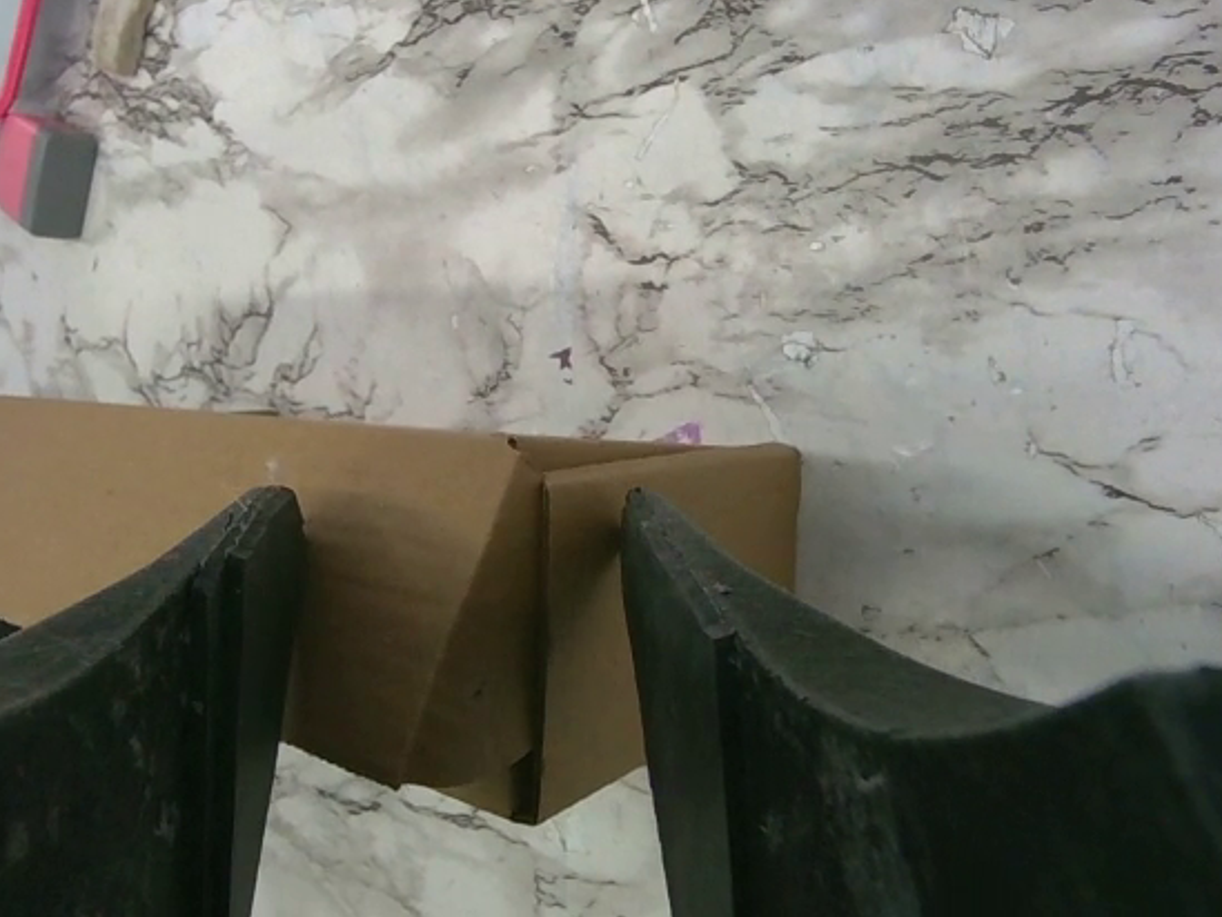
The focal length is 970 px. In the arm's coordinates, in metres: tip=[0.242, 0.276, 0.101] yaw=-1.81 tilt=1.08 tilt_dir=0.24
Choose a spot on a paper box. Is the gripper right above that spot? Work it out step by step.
Paper box: at (459, 653)
Spot straight below the gripper: (461, 513)
Gap right in the image ≈ 0.014 m
Gap up in the image ≈ -0.016 m
Image right, in the arm's axes = (cos(yaw), sin(yaw)) = (cos(-1.81), sin(-1.81)) = (-0.237, -0.972)
Image up, in the arm's axes = (-sin(yaw), cos(yaw)) = (0.972, -0.237)
Move = gap right · image right + gap up · image up = 0.014 · (-0.237, -0.972) + (-0.016) · (0.972, -0.237) = (-0.019, -0.010) m
Target = tip + move = (0.242, 0.276) + (-0.019, -0.010) = (0.223, 0.266) m
Distance to move = √((-0.019)² + (-0.010)²) = 0.021 m
Lined up (within 0.02 m)? 0.021 ≥ 0.02, so no
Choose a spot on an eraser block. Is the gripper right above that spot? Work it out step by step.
Eraser block: at (47, 152)
Spot straight below the gripper: (461, 513)
Gap right in the image ≈ -0.278 m
Gap up in the image ≈ 0.120 m
Image right, in the arm's axes = (cos(yaw), sin(yaw)) = (cos(-1.81), sin(-1.81)) = (-0.237, -0.972)
Image up, in the arm's axes = (-sin(yaw), cos(yaw)) = (0.972, -0.237)
Move = gap right · image right + gap up · image up = -0.278 · (-0.237, -0.972) + 0.120 · (0.972, -0.237) = (0.183, 0.242) m
Target = tip + move = (0.242, 0.276) + (0.183, 0.242) = (0.425, 0.518) m
Distance to move = √(0.183² + 0.242²) = 0.303 m
Lined up (within 0.02 m)? 0.303 ≥ 0.02, so no
